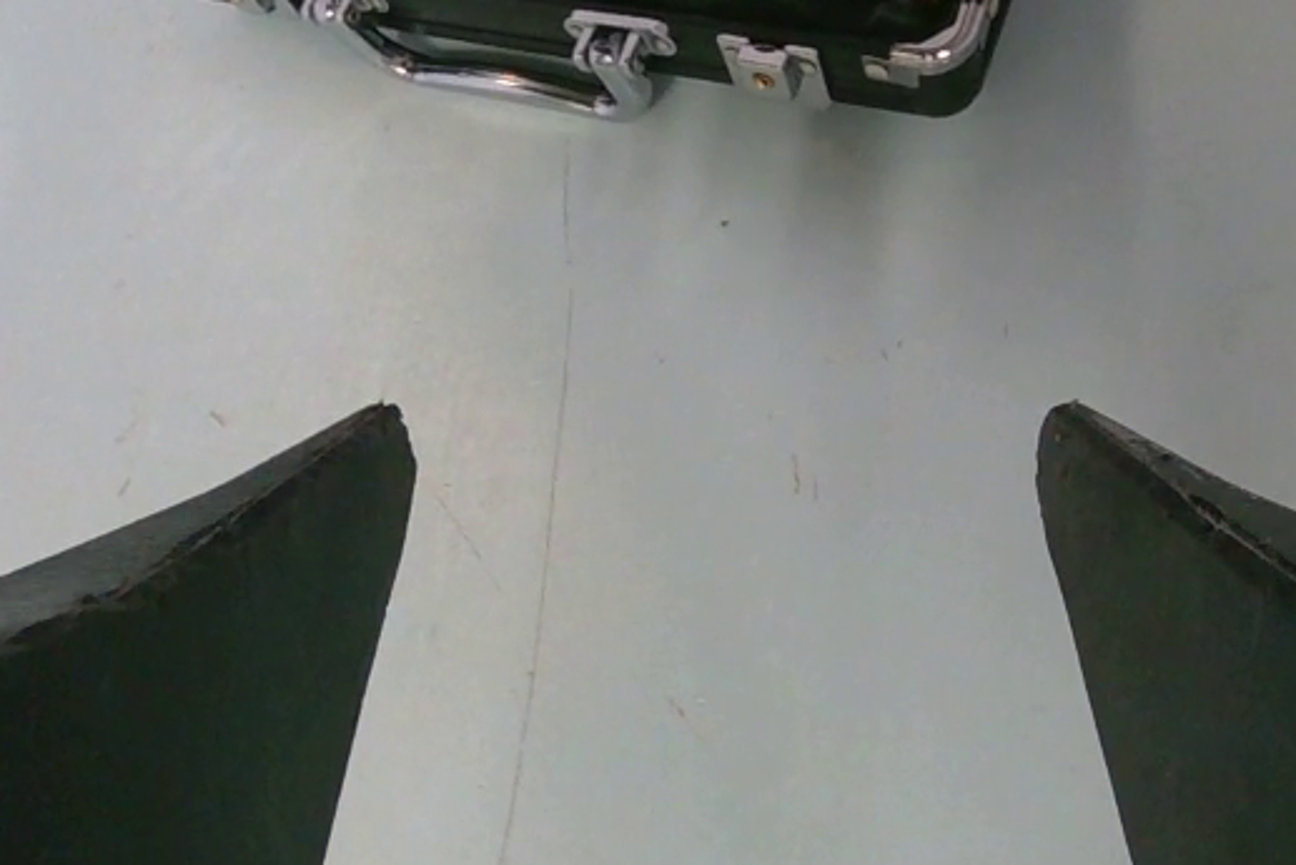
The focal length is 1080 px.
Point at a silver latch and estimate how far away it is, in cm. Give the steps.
Position in the image: (778, 73)
Endpoints: (729, 65), (825, 80)
Apparent size = √((825 - 729)² + (80 - 65)²) = 97 px
True size ≈ 2.5 cm
Distance from the camera = focal length × true size / apparent size = 1080 × 2.5 / 97 = 27.8 cm
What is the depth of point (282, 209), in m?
0.362
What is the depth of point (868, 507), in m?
0.263
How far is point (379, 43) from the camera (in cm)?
35.0
